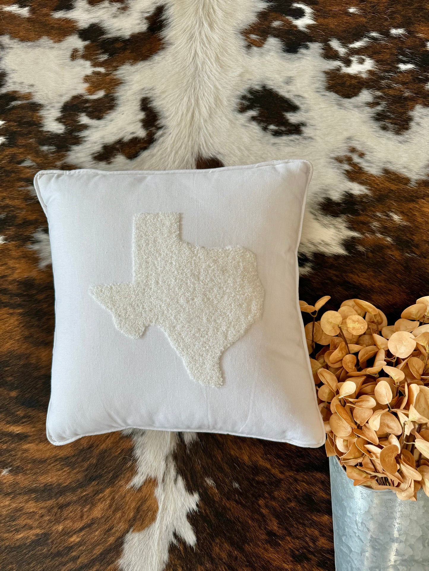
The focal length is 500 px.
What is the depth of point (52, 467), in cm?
80.0
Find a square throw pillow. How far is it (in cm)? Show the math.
Pixel: (178, 302)
Edges: (123, 172), (240, 434)
Span in pixels = sqrt((240 - 123)^2 + (434 - 172)^2) = 287 px
Real span: about 39.1 cm
Depth = focal length * real span / span in pixels = 500 * 39.1 / 287 = 68.1 cm
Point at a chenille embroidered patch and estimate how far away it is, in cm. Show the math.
Pixel: (186, 294)
Edges: (132, 253), (241, 336)
Span in pixels = sqrt((241 - 132)^2 + (336 - 253)^2) = 137 px
Real span: about 18.2 cm
Depth = focal length * real span / span in pixels = 500 * 18.2 / 137 = 66.4 cm
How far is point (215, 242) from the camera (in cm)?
66.9
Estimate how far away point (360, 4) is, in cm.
76.4
